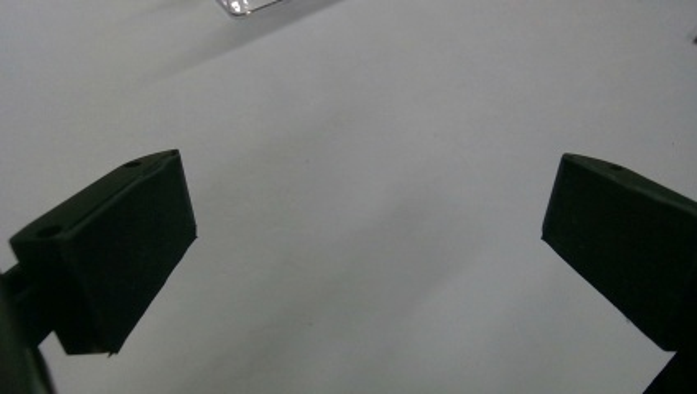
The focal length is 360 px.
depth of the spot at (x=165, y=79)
21 cm
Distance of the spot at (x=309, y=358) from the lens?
14 cm
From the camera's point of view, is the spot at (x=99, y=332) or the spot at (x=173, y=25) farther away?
The spot at (x=173, y=25)
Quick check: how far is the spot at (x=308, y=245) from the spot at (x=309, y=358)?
5 cm
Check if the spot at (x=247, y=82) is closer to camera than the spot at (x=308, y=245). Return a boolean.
False
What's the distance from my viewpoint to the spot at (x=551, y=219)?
9 cm
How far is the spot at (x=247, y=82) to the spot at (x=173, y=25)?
8 cm
